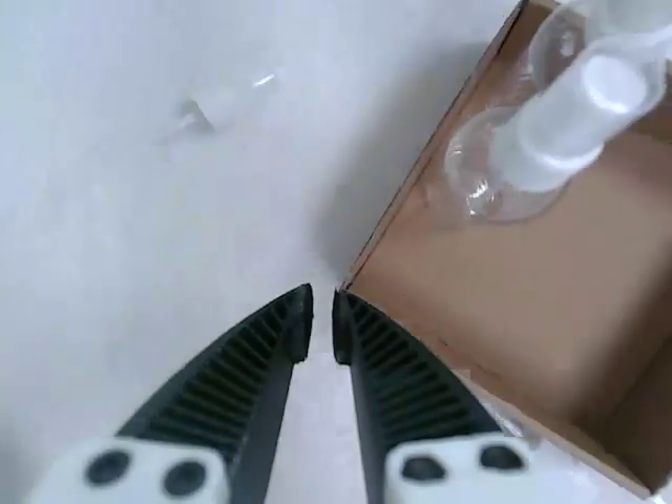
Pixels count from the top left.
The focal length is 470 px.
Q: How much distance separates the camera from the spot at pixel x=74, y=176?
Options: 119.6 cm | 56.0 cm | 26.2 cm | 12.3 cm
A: 26.2 cm
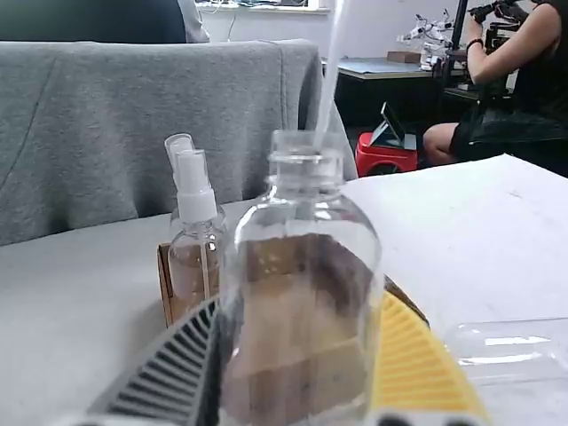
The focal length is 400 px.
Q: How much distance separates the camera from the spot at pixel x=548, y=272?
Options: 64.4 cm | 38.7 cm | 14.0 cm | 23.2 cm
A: 38.7 cm
